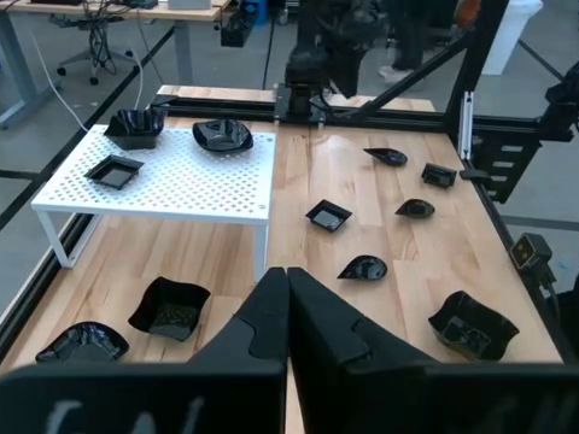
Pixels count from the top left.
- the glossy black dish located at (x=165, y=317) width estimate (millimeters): 83
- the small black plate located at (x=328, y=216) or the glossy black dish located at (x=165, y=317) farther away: small black plate
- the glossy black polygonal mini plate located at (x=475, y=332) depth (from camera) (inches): 19.8
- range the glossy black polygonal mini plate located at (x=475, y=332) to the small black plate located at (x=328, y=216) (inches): 11.5
